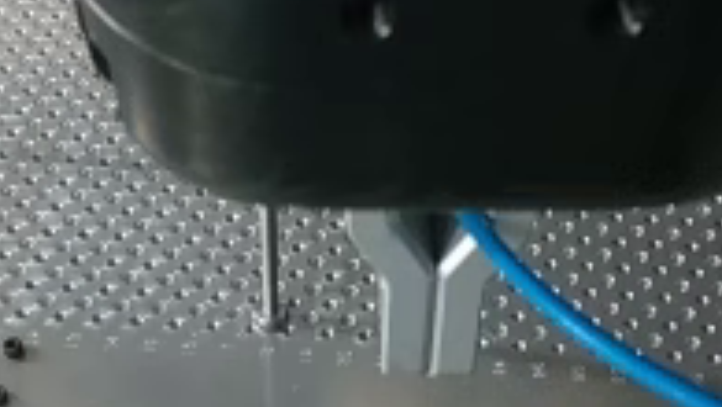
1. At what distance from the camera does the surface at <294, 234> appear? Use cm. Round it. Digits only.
64
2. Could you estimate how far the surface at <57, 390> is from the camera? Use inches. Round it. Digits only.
22
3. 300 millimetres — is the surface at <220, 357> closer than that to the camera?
no
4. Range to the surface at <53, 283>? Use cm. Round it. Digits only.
60
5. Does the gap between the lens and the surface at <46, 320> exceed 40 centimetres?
yes
